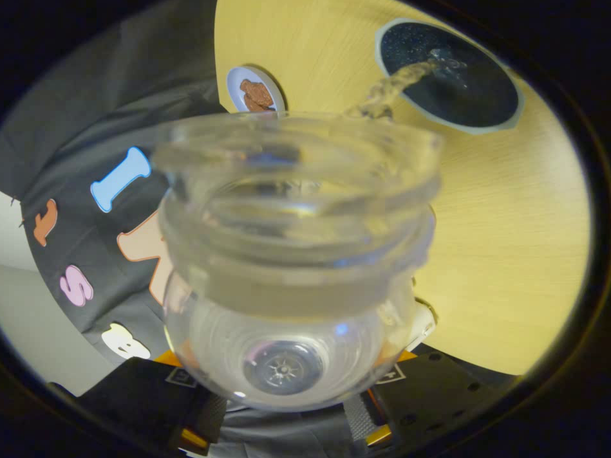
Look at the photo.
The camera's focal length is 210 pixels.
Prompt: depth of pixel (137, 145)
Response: Around 55.1 centimetres

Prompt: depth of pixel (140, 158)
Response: Around 56.3 centimetres

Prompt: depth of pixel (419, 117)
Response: Around 17.4 centimetres

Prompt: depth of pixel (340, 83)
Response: Around 21.2 centimetres

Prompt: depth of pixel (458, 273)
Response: Around 28.1 centimetres

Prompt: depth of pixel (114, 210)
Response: Around 54.9 centimetres

